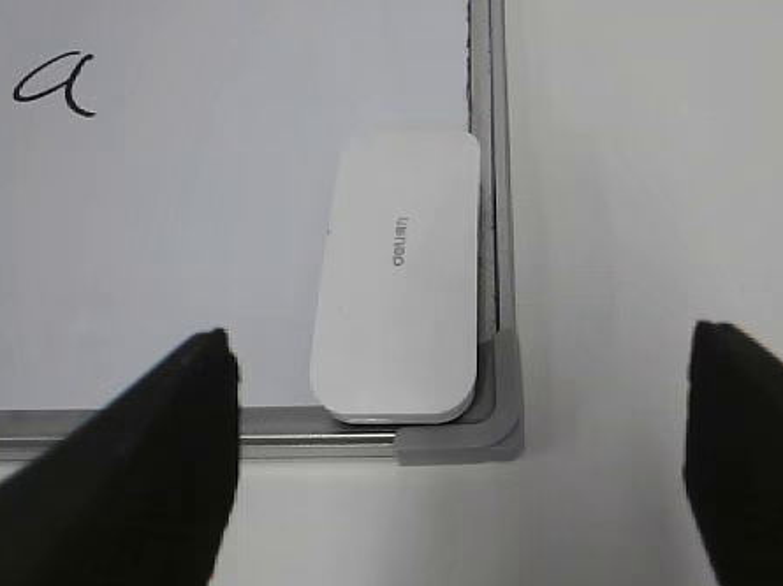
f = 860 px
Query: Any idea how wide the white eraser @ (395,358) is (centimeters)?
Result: 6.4 cm
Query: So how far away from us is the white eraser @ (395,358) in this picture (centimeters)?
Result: 33.3 cm
